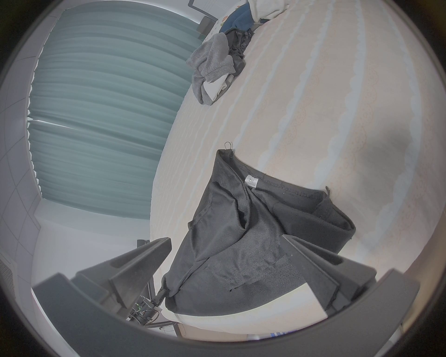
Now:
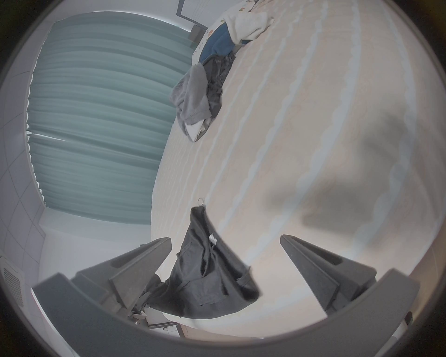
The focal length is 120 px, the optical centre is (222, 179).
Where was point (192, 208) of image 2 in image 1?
[218, 152]
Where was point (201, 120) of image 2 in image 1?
[225, 75]
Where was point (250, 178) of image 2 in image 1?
[298, 96]
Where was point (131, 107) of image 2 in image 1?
[135, 94]
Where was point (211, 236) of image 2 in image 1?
[248, 178]
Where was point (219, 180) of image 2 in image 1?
[253, 116]
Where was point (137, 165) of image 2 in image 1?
[138, 155]
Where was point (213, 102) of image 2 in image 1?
[237, 61]
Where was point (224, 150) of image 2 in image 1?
[257, 90]
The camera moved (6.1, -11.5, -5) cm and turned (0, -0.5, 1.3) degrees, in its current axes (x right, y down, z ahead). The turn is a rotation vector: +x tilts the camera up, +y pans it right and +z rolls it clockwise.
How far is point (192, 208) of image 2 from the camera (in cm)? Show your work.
In image 1: (218, 152)
Lens distortion: small
Without the rotation = (218, 152) rotated by (0, 0.5, -1.3) degrees = (218, 152)
Parallax in y = 152 - 208 = -56 px
Pixels from centre = 152 - 179 = -27 px
Depth = (focal length × move down - pixels from centre × move ahead) / parallax = (120 × (-11.5) - (-27) × (-5)) / (-56) = (-1380 - 135) / (-56) = -1515 / (-56) = 27.1 cm
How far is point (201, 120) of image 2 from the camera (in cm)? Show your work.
In image 1: (225, 75)
Lens distortion: too large to triangulate
Estimated depth ≈ 30.5 cm
